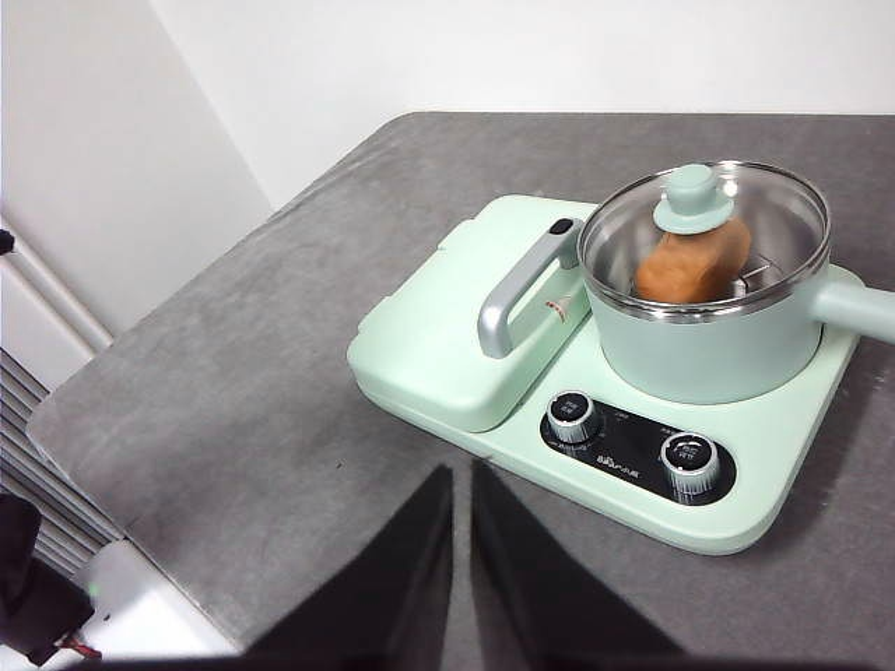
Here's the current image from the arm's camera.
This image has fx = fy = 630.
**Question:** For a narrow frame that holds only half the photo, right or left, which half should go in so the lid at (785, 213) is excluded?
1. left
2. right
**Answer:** 1

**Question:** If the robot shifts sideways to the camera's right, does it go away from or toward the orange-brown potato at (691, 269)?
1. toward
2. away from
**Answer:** 1

